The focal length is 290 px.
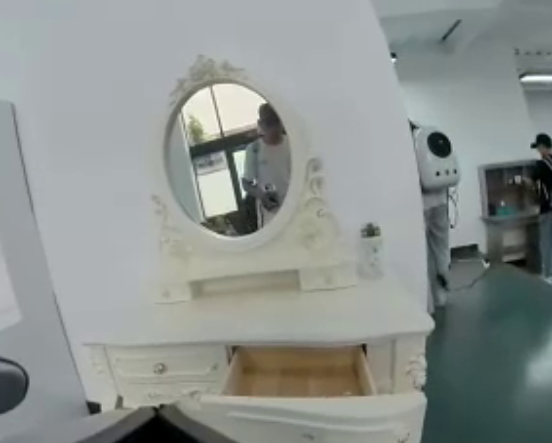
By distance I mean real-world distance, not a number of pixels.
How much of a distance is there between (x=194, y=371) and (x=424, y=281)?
2.732 feet

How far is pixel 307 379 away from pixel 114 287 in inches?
35.91

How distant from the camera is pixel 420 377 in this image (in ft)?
2.158

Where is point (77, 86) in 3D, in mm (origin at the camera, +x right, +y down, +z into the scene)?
(-811, -633, 1051)

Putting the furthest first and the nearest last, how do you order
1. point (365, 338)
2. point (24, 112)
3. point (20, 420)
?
point (24, 112), point (20, 420), point (365, 338)

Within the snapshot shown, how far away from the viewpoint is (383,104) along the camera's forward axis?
101.7 cm

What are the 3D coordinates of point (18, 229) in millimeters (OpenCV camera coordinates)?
(-1174, -1, 1023)

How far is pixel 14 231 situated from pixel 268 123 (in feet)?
3.963

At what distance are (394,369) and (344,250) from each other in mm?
439

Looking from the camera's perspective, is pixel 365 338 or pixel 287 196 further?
pixel 287 196

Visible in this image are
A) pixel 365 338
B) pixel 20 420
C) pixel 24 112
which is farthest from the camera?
pixel 24 112

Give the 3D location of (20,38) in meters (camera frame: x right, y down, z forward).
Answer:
(-1.193, -1.034, 1.037)

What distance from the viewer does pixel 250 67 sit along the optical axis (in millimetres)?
1009

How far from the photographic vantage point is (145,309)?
944 millimetres

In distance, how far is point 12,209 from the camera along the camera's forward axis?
1.006m

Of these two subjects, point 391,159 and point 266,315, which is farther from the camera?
point 391,159

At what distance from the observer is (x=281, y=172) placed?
1052mm

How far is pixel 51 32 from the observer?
1.029 m

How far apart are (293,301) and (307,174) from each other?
0.415 m

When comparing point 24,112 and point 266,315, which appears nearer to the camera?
point 266,315

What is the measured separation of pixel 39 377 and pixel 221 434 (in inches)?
60.46

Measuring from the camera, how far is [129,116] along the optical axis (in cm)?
105.0

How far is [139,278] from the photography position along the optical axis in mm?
1111
